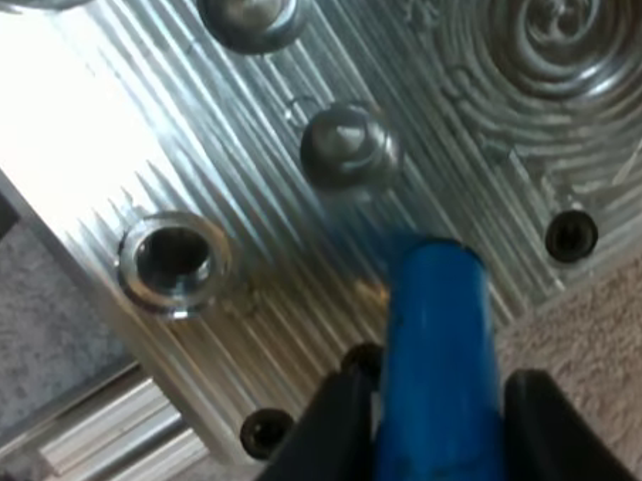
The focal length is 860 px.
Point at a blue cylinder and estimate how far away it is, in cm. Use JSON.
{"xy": [439, 450], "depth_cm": 9.5}
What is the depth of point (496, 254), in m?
0.161
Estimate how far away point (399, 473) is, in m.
0.093
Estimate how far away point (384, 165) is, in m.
0.153
